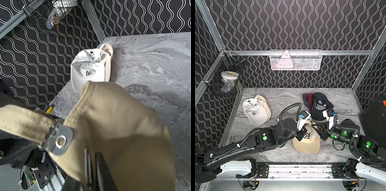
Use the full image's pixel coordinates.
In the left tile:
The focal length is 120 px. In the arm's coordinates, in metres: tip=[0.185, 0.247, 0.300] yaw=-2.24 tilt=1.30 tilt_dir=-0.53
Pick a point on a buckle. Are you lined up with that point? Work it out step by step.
Buckle: pixel (60, 140)
Going straight down, the gripper lands at: (90, 159)
Gap right in the picture: about -0.008 m
Gap up in the picture: about 0.004 m
Picture right, in the arm's axes = (cos(yaw), sin(yaw)) = (cos(-2.24), sin(-2.24)) = (-0.620, -0.784)
Picture up, in the arm's axes = (-sin(yaw), cos(yaw)) = (0.784, -0.620)
Move = gap right * picture right + gap up * picture up = -0.008 * (-0.620, -0.784) + 0.004 * (0.784, -0.620) = (0.008, 0.004) m
Goal = tip + move = (0.185, 0.247) + (0.008, 0.004) = (0.193, 0.251) m
Length of the move = sqrt(0.008^2 + 0.004^2) = 0.009 m
Lined up (within 0.02 m)? 0.009 < 0.02, so yes
